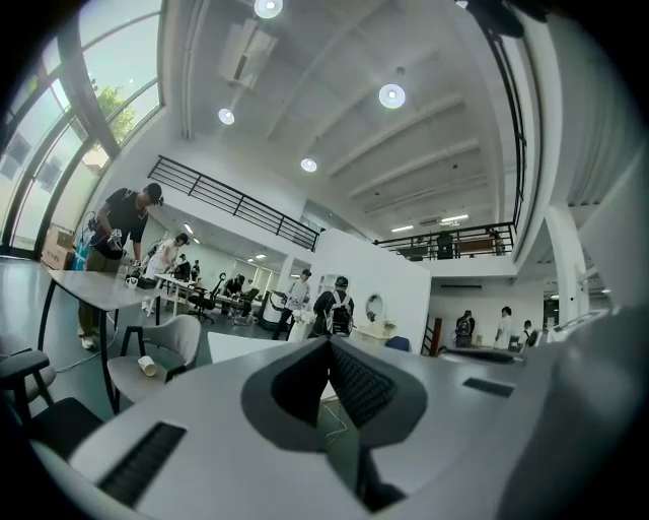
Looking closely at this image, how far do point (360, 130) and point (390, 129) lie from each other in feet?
3.222

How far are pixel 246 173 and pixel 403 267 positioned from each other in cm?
546.6

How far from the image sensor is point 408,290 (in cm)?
260.9

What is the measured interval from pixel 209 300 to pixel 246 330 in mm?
1153

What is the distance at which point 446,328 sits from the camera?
354.5 cm

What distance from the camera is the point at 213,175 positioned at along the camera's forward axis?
3.814 meters

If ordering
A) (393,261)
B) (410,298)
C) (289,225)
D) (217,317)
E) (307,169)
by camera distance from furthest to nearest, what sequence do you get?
1. (289,225)
2. (307,169)
3. (217,317)
4. (393,261)
5. (410,298)

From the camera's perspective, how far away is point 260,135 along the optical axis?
14.630 feet

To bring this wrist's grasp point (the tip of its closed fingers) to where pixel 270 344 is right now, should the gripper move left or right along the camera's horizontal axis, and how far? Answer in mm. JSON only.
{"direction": "left", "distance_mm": 414}

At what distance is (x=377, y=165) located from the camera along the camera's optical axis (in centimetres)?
511.2

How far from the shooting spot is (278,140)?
4.758m

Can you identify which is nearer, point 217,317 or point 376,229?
point 217,317

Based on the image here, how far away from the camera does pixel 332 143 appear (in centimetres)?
471.6

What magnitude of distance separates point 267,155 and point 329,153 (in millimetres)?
2332

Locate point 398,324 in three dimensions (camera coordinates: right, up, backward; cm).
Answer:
(134.7, -116.9, -252.4)

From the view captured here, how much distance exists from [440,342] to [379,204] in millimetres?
6270

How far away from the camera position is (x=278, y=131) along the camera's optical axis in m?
4.391

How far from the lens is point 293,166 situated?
5.425 m

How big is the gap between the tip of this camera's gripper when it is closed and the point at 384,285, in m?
3.185

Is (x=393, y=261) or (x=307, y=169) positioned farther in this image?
(x=307, y=169)

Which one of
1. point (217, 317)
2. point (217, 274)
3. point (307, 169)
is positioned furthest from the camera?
point (217, 274)

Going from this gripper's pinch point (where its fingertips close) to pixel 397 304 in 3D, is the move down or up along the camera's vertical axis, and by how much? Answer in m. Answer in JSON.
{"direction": "down", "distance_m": 0.773}

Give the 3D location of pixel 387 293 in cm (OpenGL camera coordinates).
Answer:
(127.2, -64.9, -290.1)

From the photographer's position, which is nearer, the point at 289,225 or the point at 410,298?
the point at 410,298

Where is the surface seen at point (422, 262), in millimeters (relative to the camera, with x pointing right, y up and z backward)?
(2804, -52, -3943)

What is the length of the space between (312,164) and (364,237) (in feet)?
15.212

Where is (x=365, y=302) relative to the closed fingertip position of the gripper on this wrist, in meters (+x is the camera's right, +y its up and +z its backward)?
(0.890, -0.854, -3.105)
